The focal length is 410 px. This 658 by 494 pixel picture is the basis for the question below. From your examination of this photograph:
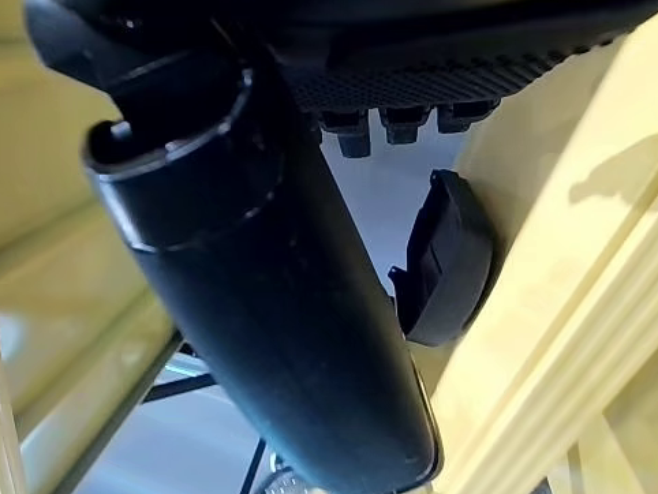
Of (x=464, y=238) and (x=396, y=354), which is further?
(x=464, y=238)

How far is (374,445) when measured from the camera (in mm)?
84

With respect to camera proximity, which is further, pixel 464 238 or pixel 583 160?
pixel 464 238

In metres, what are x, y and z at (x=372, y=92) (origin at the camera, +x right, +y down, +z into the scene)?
(0.008, -0.027, 0.072)

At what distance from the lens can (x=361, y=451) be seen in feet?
0.275

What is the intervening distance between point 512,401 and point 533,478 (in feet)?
0.150

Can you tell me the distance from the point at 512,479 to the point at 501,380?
0.054 meters

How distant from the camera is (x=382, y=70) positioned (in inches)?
2.53

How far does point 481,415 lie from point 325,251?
21.8 centimetres

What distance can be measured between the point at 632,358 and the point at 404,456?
0.151 m

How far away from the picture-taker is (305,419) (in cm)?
7.5

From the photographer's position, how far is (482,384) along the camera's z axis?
0.812 feet

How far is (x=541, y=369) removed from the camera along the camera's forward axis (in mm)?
195

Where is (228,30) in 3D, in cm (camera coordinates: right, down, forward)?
(-1.2, -2.6, 5.1)

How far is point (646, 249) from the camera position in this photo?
0.160 meters

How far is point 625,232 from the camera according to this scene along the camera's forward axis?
0.168m

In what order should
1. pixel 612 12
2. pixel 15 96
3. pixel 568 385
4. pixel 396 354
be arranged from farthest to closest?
pixel 15 96, pixel 568 385, pixel 396 354, pixel 612 12

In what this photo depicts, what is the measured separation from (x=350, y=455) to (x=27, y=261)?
0.318 meters

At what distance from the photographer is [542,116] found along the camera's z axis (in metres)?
0.300

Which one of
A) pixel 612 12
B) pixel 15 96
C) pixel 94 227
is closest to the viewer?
pixel 612 12

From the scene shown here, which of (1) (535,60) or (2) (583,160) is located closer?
(1) (535,60)

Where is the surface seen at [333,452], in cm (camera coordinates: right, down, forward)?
(0.1, 4.2, 8.3)
